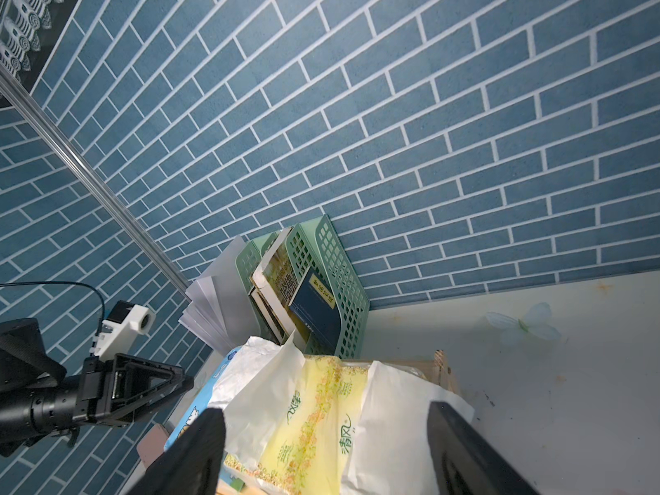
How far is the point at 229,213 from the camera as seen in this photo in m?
0.724

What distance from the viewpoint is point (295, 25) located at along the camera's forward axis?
458 millimetres

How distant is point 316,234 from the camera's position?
1.942 feet

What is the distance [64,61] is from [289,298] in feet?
2.288

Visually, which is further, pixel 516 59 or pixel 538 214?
pixel 538 214

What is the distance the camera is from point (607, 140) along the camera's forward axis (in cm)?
44.2

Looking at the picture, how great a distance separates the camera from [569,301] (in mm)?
528

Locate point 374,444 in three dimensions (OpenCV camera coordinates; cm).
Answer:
(3.5, 14.6, 21.7)

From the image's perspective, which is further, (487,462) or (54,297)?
(54,297)

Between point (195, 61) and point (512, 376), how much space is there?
2.533 ft

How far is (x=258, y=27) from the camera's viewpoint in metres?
0.471

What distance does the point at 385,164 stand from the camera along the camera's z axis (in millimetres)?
547

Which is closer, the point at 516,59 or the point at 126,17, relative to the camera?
the point at 516,59

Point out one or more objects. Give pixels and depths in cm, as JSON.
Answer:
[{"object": "yellow pack", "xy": [305, 423], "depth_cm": 25.8}]

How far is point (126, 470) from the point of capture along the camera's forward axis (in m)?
0.714

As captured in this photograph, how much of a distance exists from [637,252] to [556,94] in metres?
0.316

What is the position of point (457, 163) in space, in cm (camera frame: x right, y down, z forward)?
(22.8, -13.9, 51.4)

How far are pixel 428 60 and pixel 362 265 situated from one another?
41.0 cm
